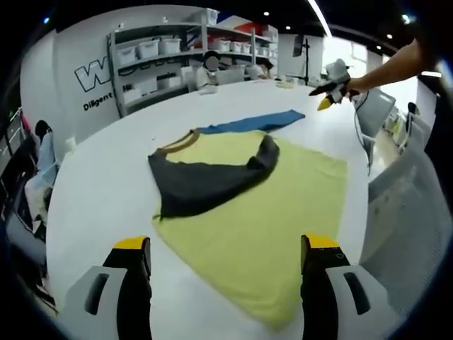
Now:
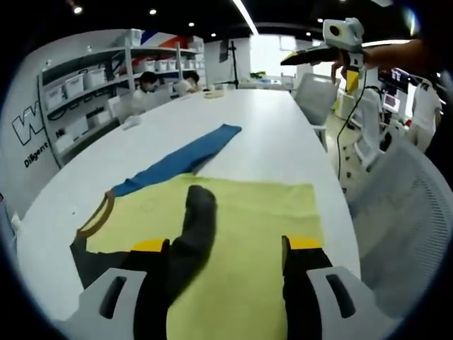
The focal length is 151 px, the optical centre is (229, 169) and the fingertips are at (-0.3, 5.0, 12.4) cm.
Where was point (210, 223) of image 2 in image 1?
[273, 159]
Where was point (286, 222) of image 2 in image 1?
[322, 176]
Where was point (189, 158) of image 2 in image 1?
[263, 123]
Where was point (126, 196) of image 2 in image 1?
[209, 134]
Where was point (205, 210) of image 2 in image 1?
[272, 151]
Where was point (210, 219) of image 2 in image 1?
[274, 157]
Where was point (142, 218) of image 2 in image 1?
[223, 148]
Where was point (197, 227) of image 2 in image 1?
[266, 157]
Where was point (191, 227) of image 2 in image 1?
[262, 155]
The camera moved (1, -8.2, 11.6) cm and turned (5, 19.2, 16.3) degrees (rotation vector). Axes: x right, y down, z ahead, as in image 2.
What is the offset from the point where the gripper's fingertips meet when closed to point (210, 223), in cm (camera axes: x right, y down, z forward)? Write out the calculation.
Same point in image 1: (273, 159)
Lens distortion: too large to triangulate
Depth by eye ≈ 20.2 cm
Right of the camera ≈ -2.7 cm
Down from the camera ≈ 7.6 cm
Offset = (right, down, depth) − fingertips = (-2.7, 7.6, 20.2) − (-0.3, 5.0, 12.4) = (-2.4, 2.6, 7.8) cm
Is that point where the fingertips would close? no
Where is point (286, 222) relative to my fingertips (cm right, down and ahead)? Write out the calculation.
Same point in image 1: (322, 176)
Lens distortion: too large to triangulate
Depth by eye ≈ 20.2 cm
Right of the camera ≈ 8.4 cm
Down from the camera ≈ 7.9 cm
Offset = (right, down, depth) − fingertips = (8.4, 7.9, 20.2) − (-0.3, 5.0, 12.4) = (8.7, 2.9, 7.8) cm
Is that point where the fingertips would close? no
